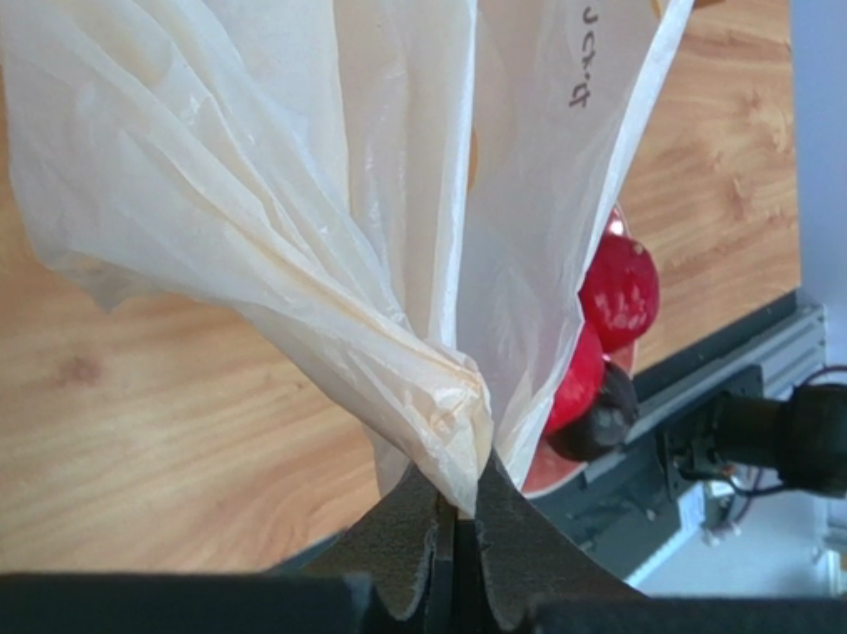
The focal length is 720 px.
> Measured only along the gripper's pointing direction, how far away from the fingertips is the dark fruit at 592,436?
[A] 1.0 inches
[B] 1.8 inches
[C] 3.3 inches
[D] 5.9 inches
[D] 5.9 inches
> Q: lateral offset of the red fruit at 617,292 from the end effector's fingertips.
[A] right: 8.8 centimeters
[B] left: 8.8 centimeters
[A] right: 8.8 centimeters
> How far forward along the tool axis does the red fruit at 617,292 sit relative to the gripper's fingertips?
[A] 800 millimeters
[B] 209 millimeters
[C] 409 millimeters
[B] 209 millimeters
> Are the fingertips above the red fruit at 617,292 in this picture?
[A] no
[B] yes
[A] no
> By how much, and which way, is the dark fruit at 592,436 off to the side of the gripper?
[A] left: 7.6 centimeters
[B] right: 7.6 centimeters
[B] right: 7.6 centimeters
